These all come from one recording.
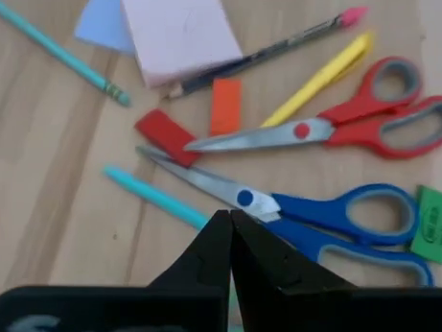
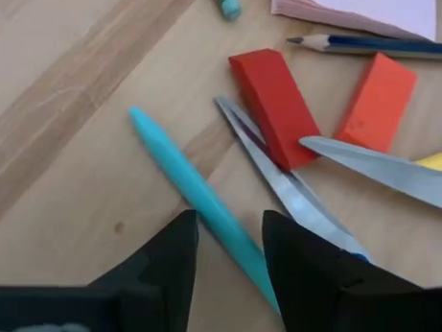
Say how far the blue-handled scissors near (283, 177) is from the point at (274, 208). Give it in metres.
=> Close to 0.012 m.
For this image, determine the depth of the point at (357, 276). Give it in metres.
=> It's roughly 0.063 m from the lens.
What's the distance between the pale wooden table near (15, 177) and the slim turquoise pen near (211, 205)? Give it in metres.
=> 0.066 m or so.
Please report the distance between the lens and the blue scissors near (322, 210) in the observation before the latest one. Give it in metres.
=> It's roughly 0.196 m from the lens.
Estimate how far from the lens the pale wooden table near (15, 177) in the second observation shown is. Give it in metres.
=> Depth: 0.098 m.
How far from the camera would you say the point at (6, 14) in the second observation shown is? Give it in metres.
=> Close to 0.107 m.
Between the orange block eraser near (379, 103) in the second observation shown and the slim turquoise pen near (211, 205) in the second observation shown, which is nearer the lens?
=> The slim turquoise pen is in front.
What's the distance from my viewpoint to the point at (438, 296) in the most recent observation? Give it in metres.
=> Depth: 0.039 m.
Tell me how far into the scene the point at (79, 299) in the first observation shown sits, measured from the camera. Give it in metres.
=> Roughly 0.034 m.
